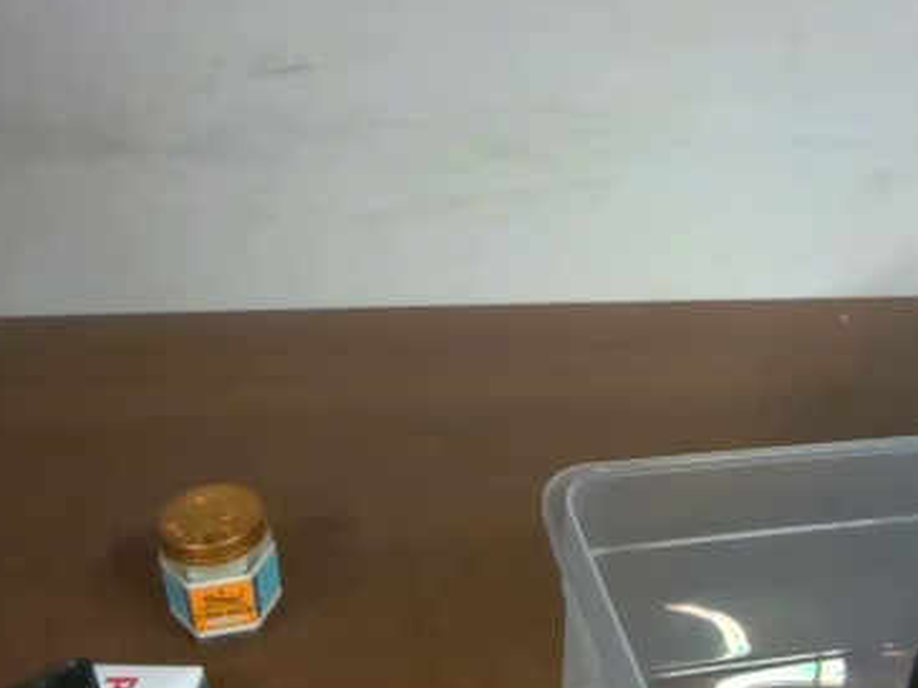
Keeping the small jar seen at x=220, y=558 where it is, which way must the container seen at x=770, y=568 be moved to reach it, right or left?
left
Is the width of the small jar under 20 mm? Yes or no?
No
